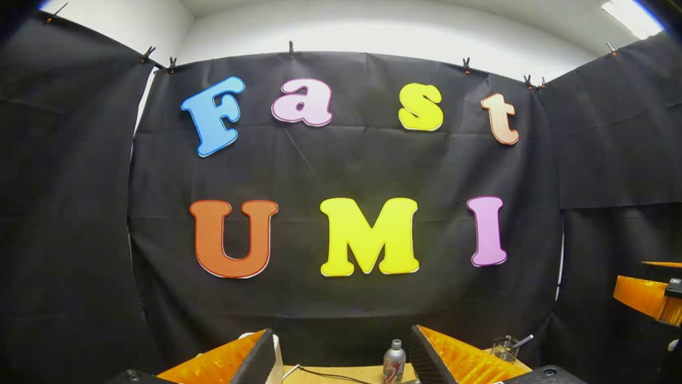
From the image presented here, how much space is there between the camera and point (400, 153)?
87.7 cm

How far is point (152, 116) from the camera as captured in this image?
792 millimetres

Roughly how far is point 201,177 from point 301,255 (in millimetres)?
438

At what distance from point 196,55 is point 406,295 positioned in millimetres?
1390

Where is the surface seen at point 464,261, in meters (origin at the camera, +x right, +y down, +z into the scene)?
(0.443, 0.274, 0.843)

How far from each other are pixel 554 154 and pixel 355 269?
3.176ft

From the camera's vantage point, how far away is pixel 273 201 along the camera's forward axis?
809 mm

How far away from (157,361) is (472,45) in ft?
6.920

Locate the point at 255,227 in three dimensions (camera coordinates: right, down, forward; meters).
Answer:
(-0.268, 0.122, 0.791)

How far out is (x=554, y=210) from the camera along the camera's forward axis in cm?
79.4

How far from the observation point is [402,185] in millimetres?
865

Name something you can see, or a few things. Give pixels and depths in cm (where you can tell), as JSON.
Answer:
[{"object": "thin cable", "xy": [338, 376]}, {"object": "bottle", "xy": [394, 363], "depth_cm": 53.1}, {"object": "utensil", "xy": [527, 340]}]

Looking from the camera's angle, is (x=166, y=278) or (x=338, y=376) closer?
(x=338, y=376)

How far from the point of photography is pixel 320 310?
0.775 metres

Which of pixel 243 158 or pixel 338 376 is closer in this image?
pixel 338 376

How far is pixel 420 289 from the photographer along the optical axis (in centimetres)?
81.7

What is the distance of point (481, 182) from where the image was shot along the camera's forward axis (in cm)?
89.2

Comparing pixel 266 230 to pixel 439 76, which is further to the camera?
pixel 439 76
